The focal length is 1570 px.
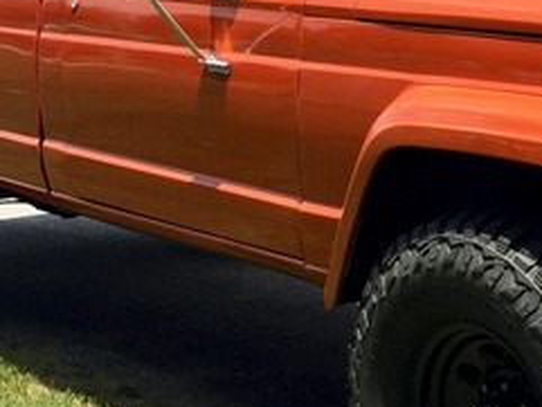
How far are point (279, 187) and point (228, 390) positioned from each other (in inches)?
57.5

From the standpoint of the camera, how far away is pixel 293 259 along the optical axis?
4191 mm

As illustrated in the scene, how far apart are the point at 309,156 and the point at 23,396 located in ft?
5.75

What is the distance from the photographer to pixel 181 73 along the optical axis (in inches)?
176

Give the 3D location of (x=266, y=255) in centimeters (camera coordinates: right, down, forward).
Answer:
(-1, 14, 430)

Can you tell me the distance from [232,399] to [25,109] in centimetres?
117

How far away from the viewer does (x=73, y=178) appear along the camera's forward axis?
507 cm

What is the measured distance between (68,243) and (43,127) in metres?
2.87

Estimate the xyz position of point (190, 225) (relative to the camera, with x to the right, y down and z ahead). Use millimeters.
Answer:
(-228, 63, 4585)

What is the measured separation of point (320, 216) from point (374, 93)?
405mm

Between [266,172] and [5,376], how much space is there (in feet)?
5.85

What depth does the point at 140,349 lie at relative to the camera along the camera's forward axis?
6.03 metres

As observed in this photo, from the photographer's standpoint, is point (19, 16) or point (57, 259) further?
point (57, 259)

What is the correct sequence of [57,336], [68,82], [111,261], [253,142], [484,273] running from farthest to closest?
[111,261]
[57,336]
[68,82]
[253,142]
[484,273]

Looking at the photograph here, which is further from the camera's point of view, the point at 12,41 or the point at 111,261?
the point at 111,261

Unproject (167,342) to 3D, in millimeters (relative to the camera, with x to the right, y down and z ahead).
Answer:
(-386, 528, 6108)

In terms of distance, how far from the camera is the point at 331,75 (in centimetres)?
392

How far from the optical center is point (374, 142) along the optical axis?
12.0 ft

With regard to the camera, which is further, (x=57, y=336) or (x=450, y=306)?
(x=57, y=336)

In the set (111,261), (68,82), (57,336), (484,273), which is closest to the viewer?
(484,273)

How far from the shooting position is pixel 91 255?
7.74 meters

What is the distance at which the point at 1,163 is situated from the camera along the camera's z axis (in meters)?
5.47

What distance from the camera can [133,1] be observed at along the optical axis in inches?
184
